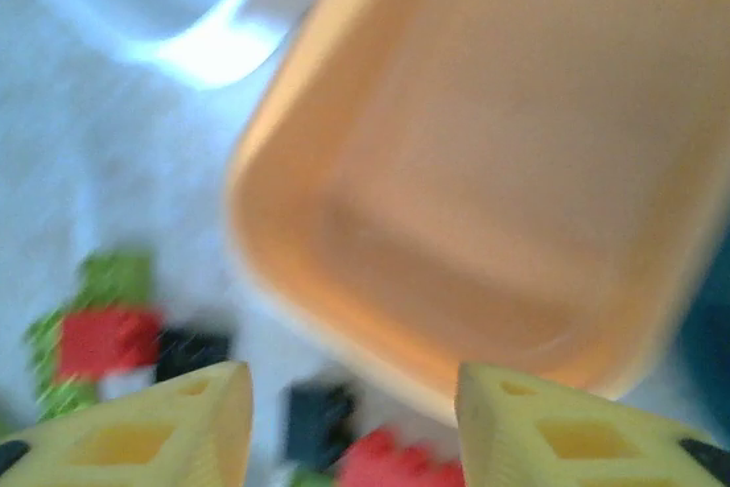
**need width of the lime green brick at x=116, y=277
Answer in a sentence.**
In reality, the lime green brick at x=116, y=277 is 0.036 m wide.

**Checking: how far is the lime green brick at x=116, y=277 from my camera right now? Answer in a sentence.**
From the lens, the lime green brick at x=116, y=277 is about 0.271 m away.

